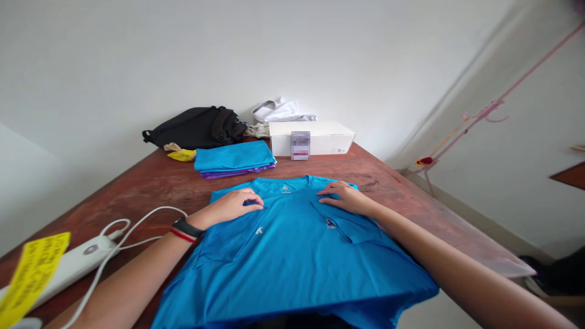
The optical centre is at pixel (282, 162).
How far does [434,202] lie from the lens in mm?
405

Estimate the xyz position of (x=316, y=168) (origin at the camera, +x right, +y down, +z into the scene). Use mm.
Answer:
(127, 32, 535)

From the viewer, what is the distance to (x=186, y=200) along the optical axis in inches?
15.89

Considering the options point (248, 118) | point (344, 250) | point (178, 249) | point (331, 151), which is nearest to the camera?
point (178, 249)

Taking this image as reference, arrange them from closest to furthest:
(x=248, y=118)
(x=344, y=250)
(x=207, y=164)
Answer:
(x=344, y=250) < (x=207, y=164) < (x=248, y=118)

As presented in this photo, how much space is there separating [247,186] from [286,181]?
127mm

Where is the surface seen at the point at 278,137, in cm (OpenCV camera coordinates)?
(-2.0, -12.4, 54.0)

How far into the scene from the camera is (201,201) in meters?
0.392

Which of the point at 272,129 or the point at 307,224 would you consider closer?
the point at 307,224

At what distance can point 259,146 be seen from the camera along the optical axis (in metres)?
0.547

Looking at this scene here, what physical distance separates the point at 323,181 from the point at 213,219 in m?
0.333

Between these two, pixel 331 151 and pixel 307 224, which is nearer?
pixel 307 224

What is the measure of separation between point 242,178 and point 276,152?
19.7 cm

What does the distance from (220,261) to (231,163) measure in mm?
310

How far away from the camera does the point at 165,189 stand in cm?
44.9

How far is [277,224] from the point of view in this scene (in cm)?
33.5

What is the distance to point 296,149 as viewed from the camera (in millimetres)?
544

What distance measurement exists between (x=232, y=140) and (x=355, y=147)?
0.582m

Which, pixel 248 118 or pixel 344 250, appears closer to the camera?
pixel 344 250

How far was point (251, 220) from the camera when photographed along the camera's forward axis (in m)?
0.340

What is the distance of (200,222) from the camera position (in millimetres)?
268

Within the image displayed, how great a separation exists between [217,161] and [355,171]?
1.577 ft

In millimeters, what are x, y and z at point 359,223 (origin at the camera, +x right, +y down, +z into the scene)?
(177, 188, 328)
